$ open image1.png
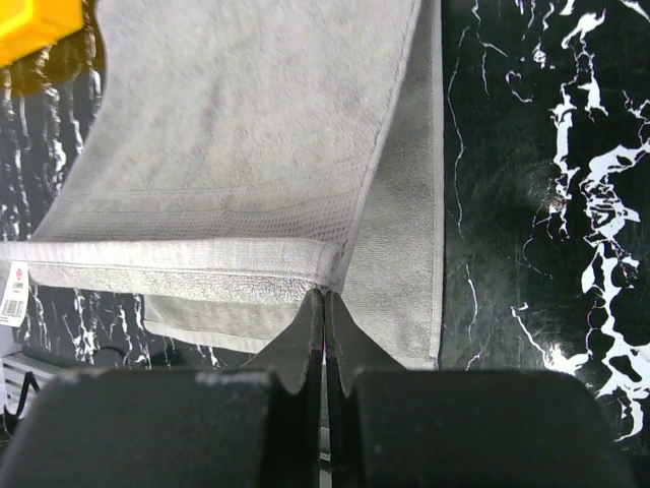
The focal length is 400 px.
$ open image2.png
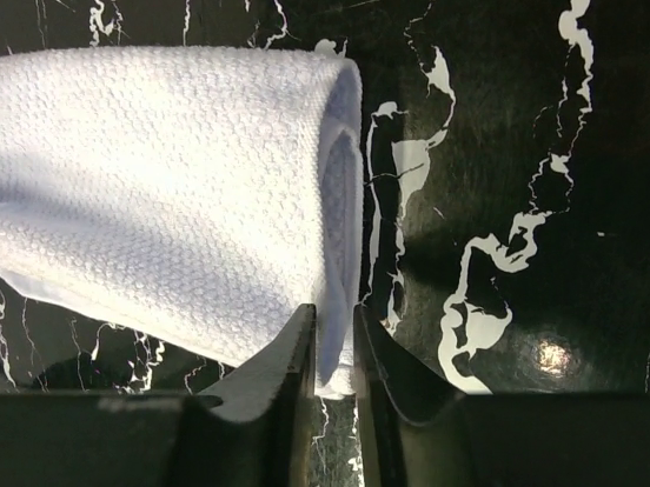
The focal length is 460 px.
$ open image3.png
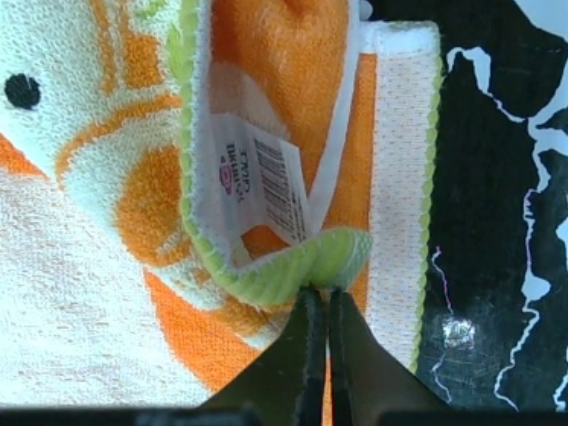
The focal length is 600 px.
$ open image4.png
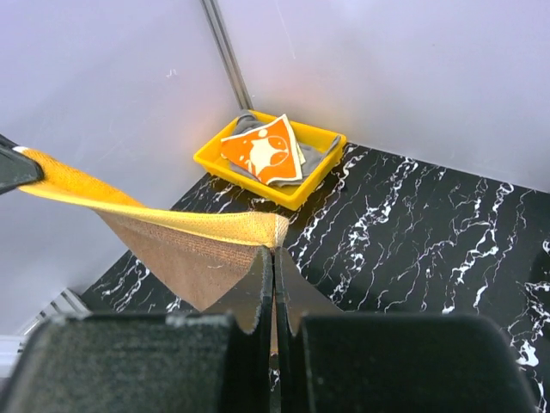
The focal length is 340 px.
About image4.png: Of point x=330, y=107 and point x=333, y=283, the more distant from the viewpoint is point x=330, y=107.
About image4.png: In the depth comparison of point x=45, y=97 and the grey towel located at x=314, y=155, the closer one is point x=45, y=97.
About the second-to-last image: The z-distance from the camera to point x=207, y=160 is 0.129 m.
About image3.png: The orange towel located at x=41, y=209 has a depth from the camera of 0.165 m.
